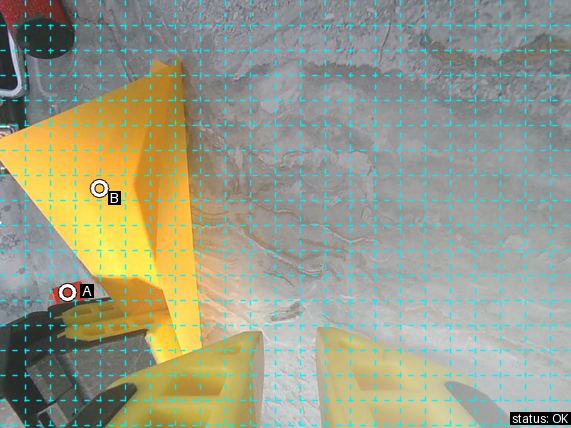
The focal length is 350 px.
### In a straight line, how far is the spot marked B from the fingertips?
123 mm

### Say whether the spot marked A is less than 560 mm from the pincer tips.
yes

